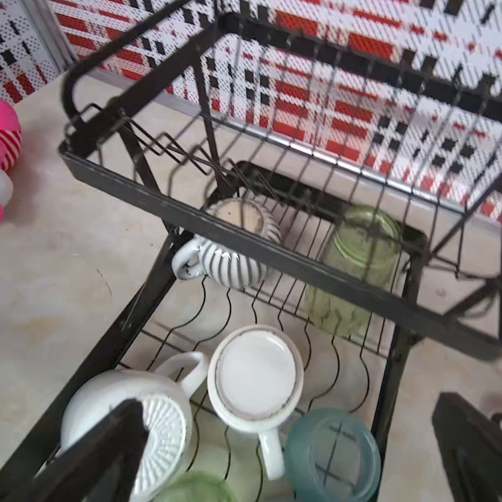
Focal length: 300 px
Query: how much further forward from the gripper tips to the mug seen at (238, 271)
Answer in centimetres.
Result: 23.2 centimetres
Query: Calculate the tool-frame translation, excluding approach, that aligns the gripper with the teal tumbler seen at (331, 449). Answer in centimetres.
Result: 3.1 centimetres to the right; 13.4 centimetres down
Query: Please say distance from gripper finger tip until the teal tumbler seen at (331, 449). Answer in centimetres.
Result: 15.7 centimetres
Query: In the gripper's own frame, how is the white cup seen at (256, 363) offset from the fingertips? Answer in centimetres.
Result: 2.9 centimetres to the left; 11.2 centimetres down; 13.3 centimetres forward
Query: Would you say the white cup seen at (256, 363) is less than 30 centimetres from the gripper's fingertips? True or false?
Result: True
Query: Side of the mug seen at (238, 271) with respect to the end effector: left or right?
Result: Left
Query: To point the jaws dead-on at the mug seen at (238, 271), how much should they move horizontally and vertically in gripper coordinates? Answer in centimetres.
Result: 5.8 centimetres to the left; 8.3 centimetres down
